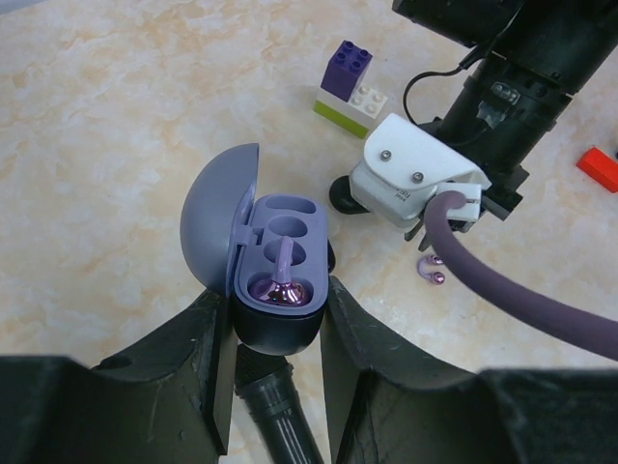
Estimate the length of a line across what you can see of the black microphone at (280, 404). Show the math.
Real size ≈ 4.0 cm
Edges: (249, 414), (299, 398)
Size in pixels = √((299 − 249)² + (414 − 398)²) = 52 px
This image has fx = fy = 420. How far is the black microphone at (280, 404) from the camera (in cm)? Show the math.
Depth = focal length × real size / size in pixels = 420 × 4.0 / 52 = 32.3 cm
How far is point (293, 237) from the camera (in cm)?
14.1
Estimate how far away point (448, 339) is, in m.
0.39
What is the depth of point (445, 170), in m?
0.21
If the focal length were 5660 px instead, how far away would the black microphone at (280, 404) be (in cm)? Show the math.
Depth = focal length × real size / size in pixels = 5660 × 4.0 / 52 = 435.4 cm
